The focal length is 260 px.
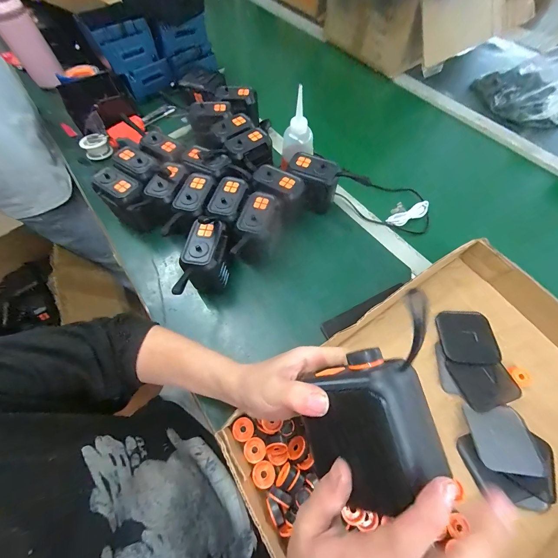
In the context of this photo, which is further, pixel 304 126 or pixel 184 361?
pixel 304 126

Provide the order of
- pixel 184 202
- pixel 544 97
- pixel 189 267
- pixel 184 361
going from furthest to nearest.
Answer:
pixel 544 97 > pixel 184 202 > pixel 189 267 > pixel 184 361

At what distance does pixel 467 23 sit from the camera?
0.753 metres

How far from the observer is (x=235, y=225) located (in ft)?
1.283

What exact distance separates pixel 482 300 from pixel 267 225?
0.358 meters

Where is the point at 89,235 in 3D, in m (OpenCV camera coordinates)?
(-0.486, -0.112, 0.678)

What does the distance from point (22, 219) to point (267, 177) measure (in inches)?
24.43

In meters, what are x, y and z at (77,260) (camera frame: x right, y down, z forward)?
(-0.547, -0.050, 0.715)

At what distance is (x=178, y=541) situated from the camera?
0.912ft

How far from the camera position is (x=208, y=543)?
1.054ft

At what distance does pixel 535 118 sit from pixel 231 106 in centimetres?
68.8

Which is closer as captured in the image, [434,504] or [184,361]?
[434,504]

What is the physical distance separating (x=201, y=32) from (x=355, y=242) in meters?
0.619

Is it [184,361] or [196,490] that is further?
[196,490]

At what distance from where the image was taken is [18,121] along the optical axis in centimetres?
54.6

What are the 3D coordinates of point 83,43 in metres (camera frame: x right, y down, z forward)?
(-0.456, -0.551, 0.619)

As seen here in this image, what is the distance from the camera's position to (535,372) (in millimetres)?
371

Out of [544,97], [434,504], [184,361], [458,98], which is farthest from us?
[458,98]

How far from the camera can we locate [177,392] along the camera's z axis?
0.518 metres

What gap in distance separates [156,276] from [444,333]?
46.6cm

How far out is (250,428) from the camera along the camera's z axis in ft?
1.064

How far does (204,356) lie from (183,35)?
0.729 meters

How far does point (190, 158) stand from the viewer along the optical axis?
1.494ft
